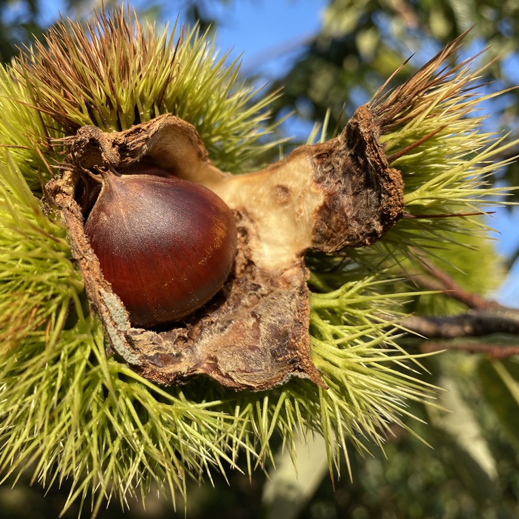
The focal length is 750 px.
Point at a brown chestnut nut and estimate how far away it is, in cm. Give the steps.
Pixel: (162, 244)
Endpoints: (110, 171), (203, 304)
Size in the image = √((203 - 110)² + (304 - 171)²) = 162 px
Actual size ≈ 2.8 cm
Distance = focal length · actual size / size in the image = 750 · 2.8 / 162 = 13.0 cm
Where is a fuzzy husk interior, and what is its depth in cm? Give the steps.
Pixel: (264, 253)
Endpoints: (87, 291), (400, 194)
Size in the image = √((400 - 87)² + (291 - 194)²) = 328 px
Actual size ≈ 6.0 cm
Distance = focal length · actual size / size in the image = 750 · 6.0 / 328 = 13.7 cm
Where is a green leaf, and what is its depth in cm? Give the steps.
Pixel: (464, 440)
Endpoints: (438, 379), (488, 498)
Size in the image = √((488 - 438)² + (498 - 379)²) = 129 px
Actual size ≈ 3.8 cm
Distance = focal length · actual size / size in the image = 750 · 3.8 / 129 = 22.1 cm
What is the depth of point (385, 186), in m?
0.13
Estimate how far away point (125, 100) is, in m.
0.13
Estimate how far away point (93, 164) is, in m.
0.14
